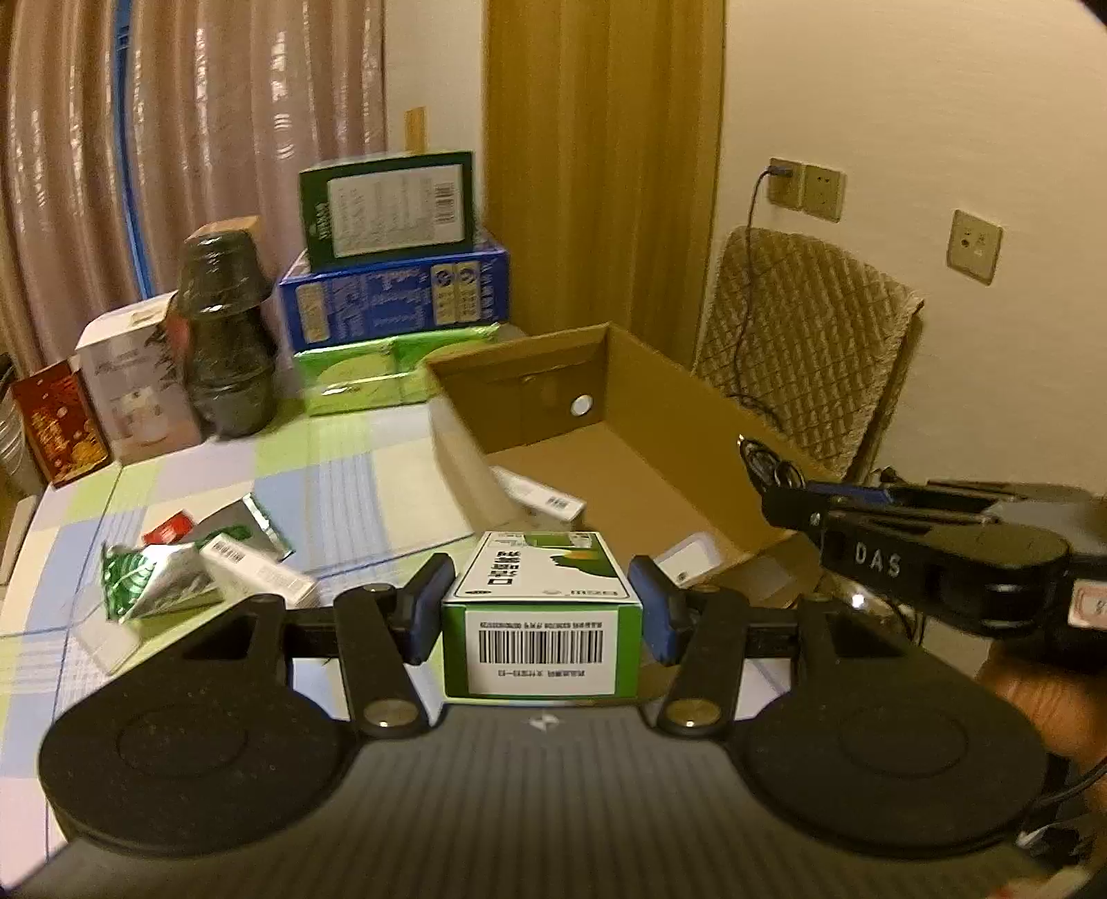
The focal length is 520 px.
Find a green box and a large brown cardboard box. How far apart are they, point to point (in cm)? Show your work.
Green box: pixel (540, 616), depth ≈ 11.4 cm
Large brown cardboard box: pixel (589, 413), depth ≈ 60.5 cm
Difference across the image ≈ 9.0 cm
Depth difference = 60.5 - 11.4 = 49.1 cm
Distance = √(difference across the image² + depth difference²) = √(9.0² + 49.1²) = 49.9 cm
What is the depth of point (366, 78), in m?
1.141
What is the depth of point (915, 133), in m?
0.523
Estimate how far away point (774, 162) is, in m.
0.787
